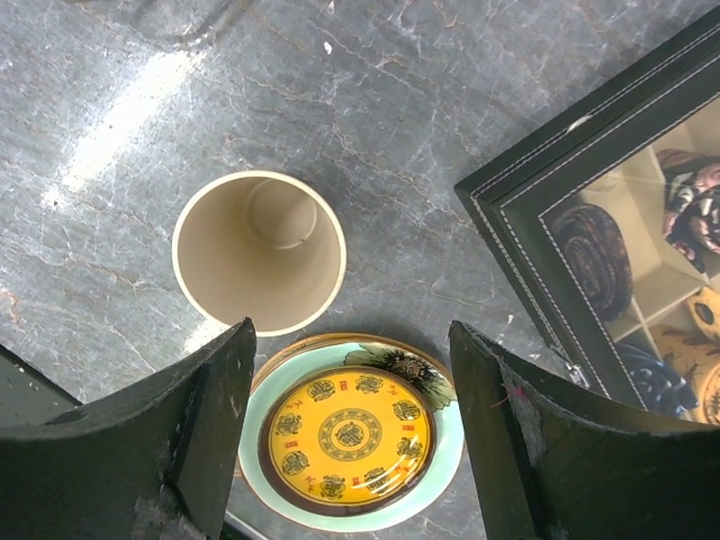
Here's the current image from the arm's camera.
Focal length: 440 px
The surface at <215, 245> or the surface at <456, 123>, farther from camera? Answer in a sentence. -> My answer is the surface at <456, 123>.
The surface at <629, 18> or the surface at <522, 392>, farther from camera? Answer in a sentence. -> My answer is the surface at <629, 18>.
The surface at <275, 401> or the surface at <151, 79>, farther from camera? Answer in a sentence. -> My answer is the surface at <275, 401>.
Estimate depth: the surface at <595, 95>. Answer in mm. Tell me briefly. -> Depth: 325 millimeters.
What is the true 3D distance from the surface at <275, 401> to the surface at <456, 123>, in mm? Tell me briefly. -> Roughly 262 millimeters.
